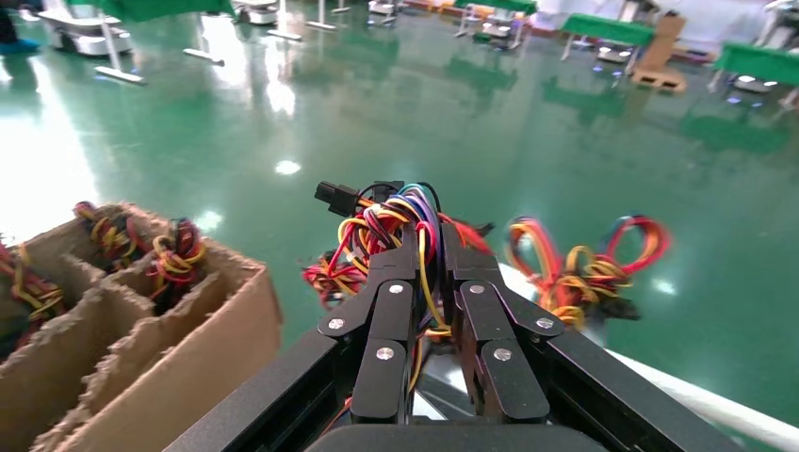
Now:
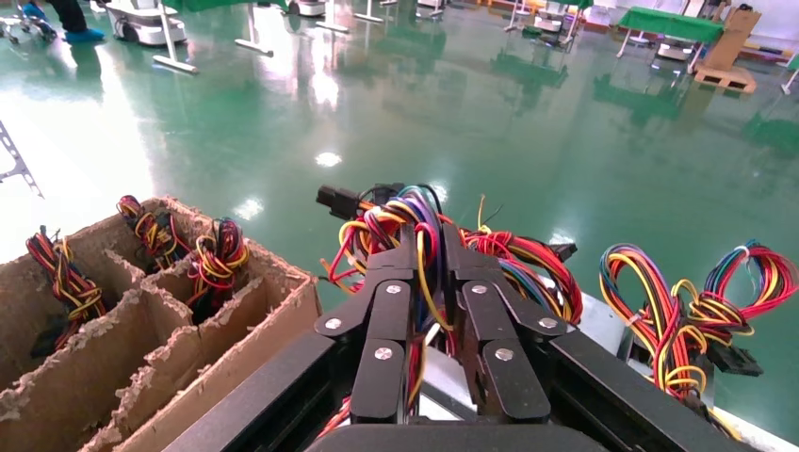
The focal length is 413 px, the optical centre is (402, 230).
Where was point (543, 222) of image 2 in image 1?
[498, 219]
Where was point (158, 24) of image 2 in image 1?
[99, 33]
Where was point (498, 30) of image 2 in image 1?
[450, 36]
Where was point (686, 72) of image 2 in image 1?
[625, 74]
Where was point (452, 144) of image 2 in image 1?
[409, 147]
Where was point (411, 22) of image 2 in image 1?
[364, 29]
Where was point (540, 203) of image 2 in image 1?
[495, 201]
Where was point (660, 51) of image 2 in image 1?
[601, 54]
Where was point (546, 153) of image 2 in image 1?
[499, 153]
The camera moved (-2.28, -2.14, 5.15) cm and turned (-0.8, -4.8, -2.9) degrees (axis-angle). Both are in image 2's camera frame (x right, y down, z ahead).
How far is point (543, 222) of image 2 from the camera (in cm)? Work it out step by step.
Match in image 1: (498, 219)
Lens distortion: small
Without the rotation = (498, 219) rotated by (0.8, 4.8, 2.9) degrees = (536, 219)
Parallax in x = 536 - 543 = -7 px, too small to triangulate
Depth ≈ 231.5 cm
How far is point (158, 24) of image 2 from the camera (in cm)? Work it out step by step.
Match in image 1: (99, 33)
Lens distortion: small
Without the rotation = (99, 33) rotated by (0.8, 4.8, 2.9) degrees = (157, 23)
Parallax in x = 157 - 158 = -1 px, too small to triangulate
Depth ≈ 341.3 cm
